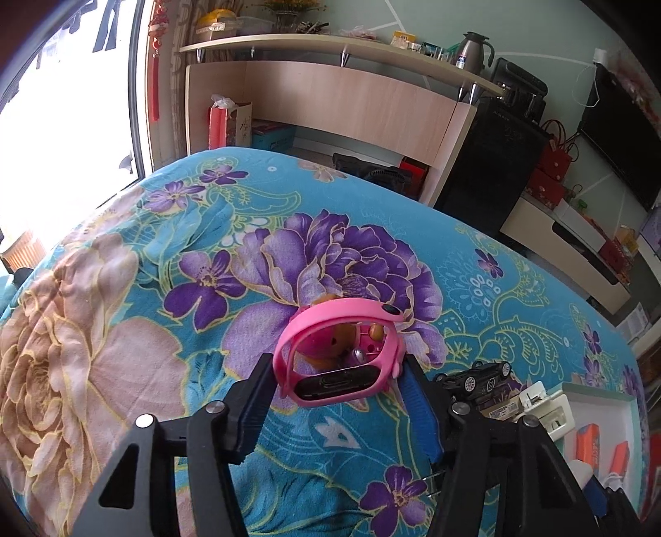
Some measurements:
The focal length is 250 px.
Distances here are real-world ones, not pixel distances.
point-to-point distance the point at (386,369)–the point at (433,156): 133.4 centimeters
point-to-point distance the point at (208,178)–the pink watch at (339,351): 28.7 centimeters
point-to-point distance the point at (398,165)–the point at (293,154): 64.1 centimeters
point-to-point distance the point at (407,423)–the point at (524,242): 137.2 centimeters
the pink watch at (339,351) depth from viewpoint: 14.5 centimeters
farther from viewpoint the point at (293,154) vs the point at (433,156): the point at (293,154)
the point at (407,423) z-depth: 14.8 centimeters
